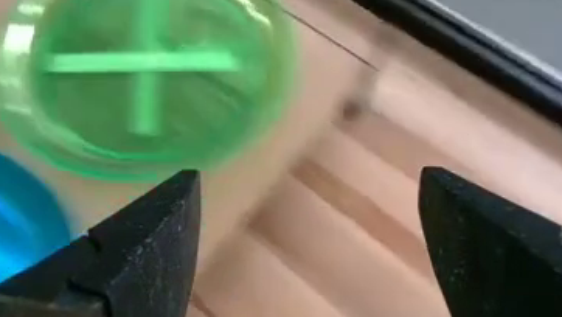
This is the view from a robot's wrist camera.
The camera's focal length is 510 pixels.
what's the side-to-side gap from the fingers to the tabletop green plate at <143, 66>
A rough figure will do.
Roughly 0.08 meters left.
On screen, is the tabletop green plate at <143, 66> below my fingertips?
No.
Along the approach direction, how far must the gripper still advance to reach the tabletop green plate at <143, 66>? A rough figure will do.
Around 0.17 meters to go.
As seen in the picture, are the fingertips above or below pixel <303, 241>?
In the picture, the fingertips are above pixel <303, 241>.
